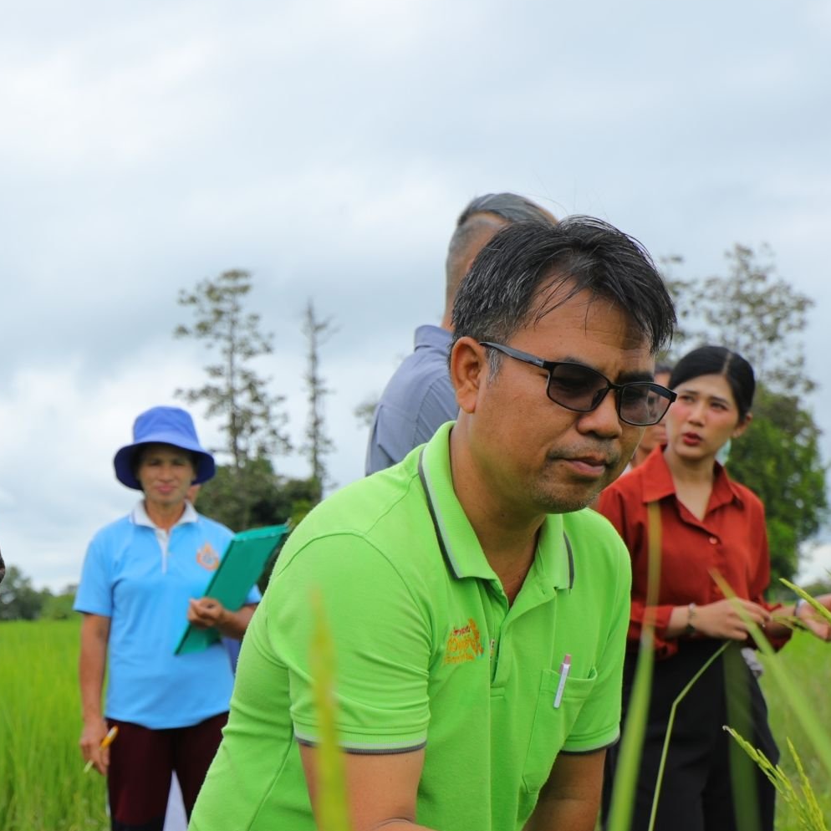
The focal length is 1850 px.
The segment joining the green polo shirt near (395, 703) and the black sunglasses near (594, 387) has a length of 30.7 cm.
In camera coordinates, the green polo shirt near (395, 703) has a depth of 143.9 cm.
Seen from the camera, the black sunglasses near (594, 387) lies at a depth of 149.7 cm.
